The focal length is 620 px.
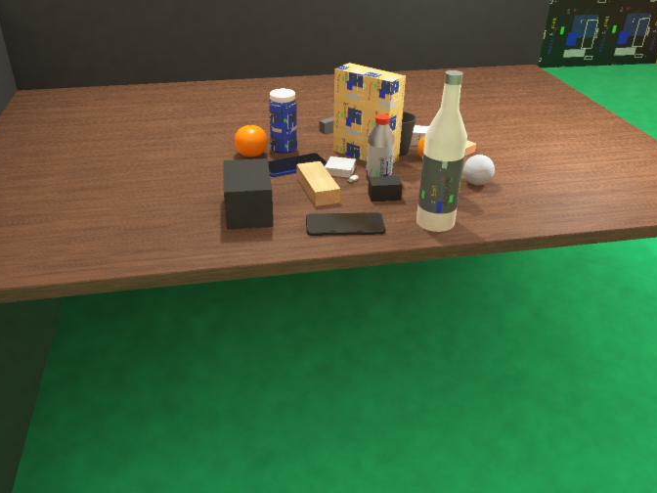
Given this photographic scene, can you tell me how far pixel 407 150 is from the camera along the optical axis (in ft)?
4.958

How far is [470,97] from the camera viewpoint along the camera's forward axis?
1.875 meters

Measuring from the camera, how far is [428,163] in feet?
3.786

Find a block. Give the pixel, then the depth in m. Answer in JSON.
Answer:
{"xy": [318, 184], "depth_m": 1.305}

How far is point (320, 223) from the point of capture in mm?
1219

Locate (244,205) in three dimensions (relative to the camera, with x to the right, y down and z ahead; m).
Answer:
(-0.161, -0.078, 1.187)

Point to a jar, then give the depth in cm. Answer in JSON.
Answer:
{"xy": [283, 120], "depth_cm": 146.4}

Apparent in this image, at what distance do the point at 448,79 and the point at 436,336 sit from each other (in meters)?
1.141

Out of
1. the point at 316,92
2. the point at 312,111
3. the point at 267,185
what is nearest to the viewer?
the point at 267,185

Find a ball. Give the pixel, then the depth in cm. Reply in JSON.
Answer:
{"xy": [478, 169], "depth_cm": 134.2}

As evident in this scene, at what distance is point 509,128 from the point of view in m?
1.669

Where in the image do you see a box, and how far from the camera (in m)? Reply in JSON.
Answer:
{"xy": [247, 194], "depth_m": 1.174}

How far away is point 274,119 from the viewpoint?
146.9cm

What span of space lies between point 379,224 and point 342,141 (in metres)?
0.357

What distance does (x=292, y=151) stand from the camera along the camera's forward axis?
1.522 meters

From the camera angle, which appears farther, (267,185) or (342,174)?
(342,174)

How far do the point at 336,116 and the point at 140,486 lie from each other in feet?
3.410

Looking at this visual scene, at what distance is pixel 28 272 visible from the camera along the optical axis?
1079 millimetres

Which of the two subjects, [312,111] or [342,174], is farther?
[312,111]

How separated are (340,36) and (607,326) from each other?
4.299ft

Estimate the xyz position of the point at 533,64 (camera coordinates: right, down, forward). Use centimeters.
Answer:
(71.2, -63.5, 216.9)
